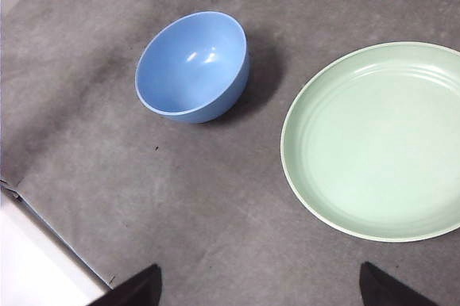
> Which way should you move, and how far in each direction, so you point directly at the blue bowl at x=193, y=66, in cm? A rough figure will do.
Correction is 8 centimetres to the left and 5 centimetres up.
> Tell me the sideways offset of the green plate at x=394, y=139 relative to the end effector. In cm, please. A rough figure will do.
Looks like 13 centimetres to the right.
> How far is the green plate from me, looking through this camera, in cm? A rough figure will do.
I'd say 34 centimetres.
